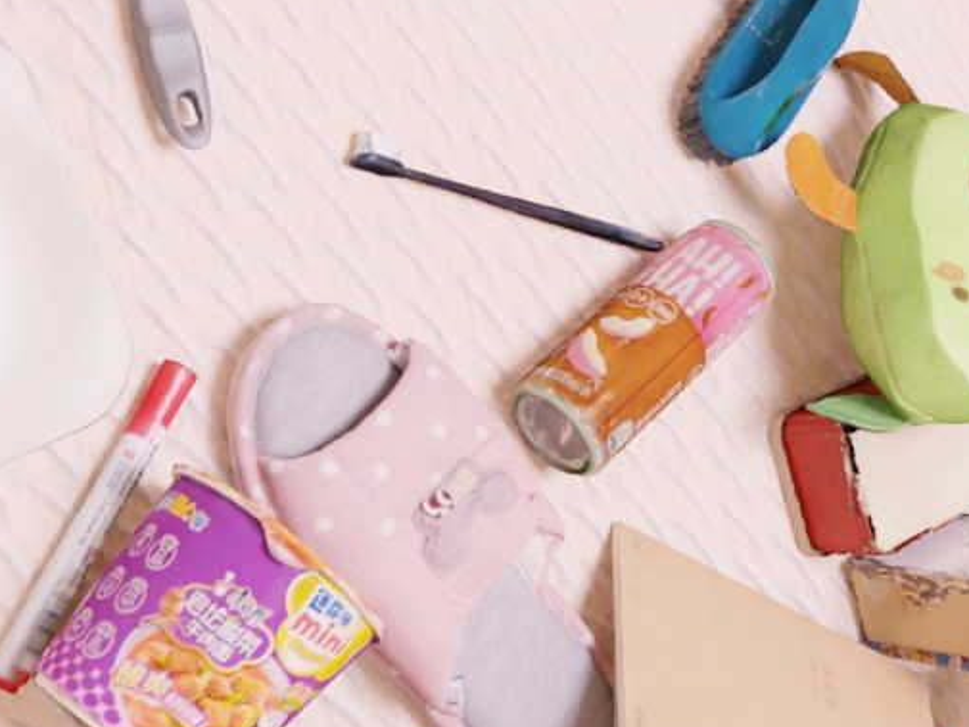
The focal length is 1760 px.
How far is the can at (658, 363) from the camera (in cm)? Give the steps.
Endpoints: (531, 451), (754, 241)
Real size ≈ 15.0 cm
Size in pixels = sqrt((754 - 531)^2 + (451 - 241)^2) = 306 px
Distance = focal length * real size / size in pixels = 1760 * 15.0 / 306 = 86.3 cm
